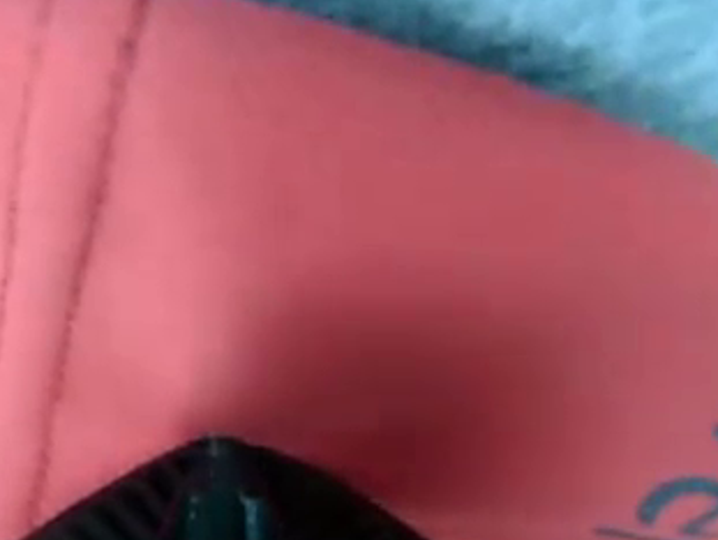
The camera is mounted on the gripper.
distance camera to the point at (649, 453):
133 mm
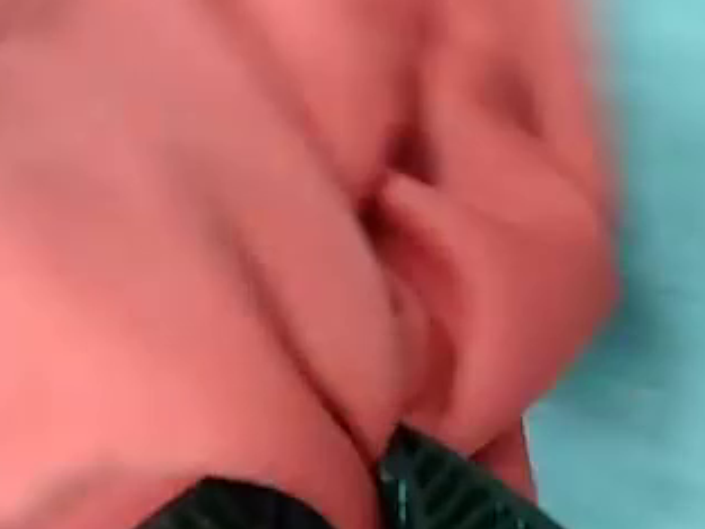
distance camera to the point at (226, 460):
118 mm
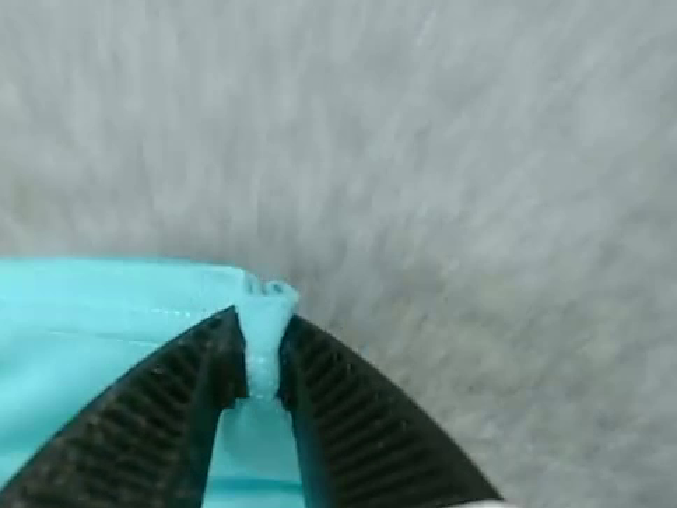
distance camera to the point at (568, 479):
204 mm
